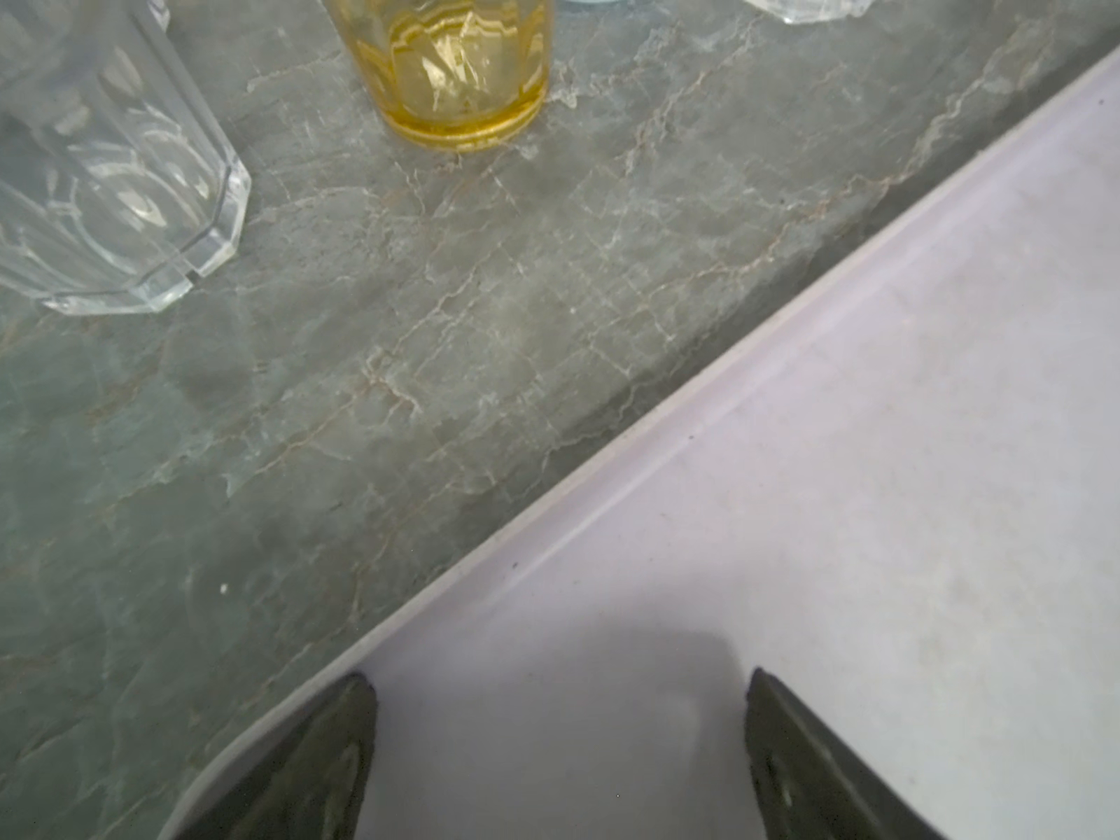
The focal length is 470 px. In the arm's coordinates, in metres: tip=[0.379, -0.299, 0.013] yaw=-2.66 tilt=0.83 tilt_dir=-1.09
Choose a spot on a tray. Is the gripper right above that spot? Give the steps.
Tray: at (922, 509)
Spot straight below the gripper: (557, 694)
Error right in the picture ≈ 0.085 m
Error up in the picture ≈ 0.036 m
Picture right, in the arm's axes = (cos(yaw), sin(yaw)) = (cos(-2.66), sin(-2.66)) = (-0.886, -0.463)
Picture up, in the arm's axes = (-sin(yaw), cos(yaw)) = (0.463, -0.886)
Move = error right × picture right + error up × picture up = 0.085 × (-0.886, -0.463) + 0.036 × (0.463, -0.886) = (-0.059, -0.071) m
New position = tip + move = (0.379, -0.299) + (-0.059, -0.071) = (0.320, -0.370) m
Length of the move = √((-0.059)² + (-0.071)²) = 0.092 m
Lined up (within 0.02 m)? 0.092 ≥ 0.02, so no
